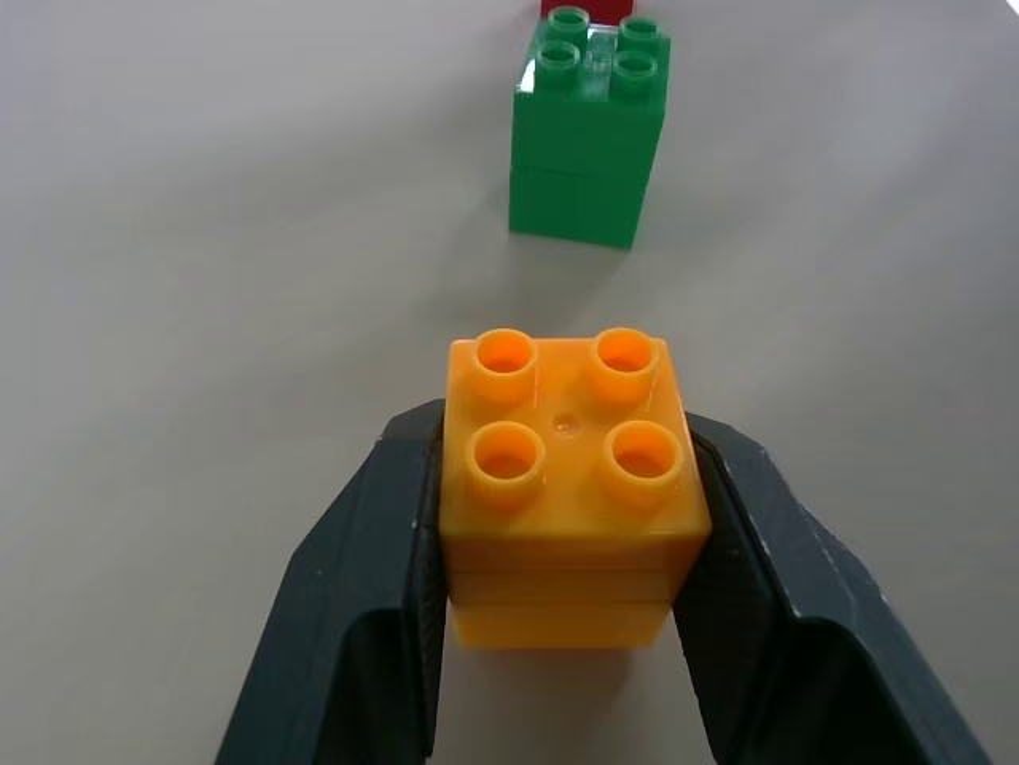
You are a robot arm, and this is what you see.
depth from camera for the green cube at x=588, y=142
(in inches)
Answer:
Approximately 5.7 inches.
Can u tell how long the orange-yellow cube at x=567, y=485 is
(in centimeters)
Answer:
Estimated 4.5 centimeters.
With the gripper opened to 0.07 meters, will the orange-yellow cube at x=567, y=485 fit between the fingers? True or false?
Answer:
true
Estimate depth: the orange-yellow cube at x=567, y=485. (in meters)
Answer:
Around 0.074 meters.
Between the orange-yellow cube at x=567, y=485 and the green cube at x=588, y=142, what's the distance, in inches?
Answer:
I get 3.9 inches.
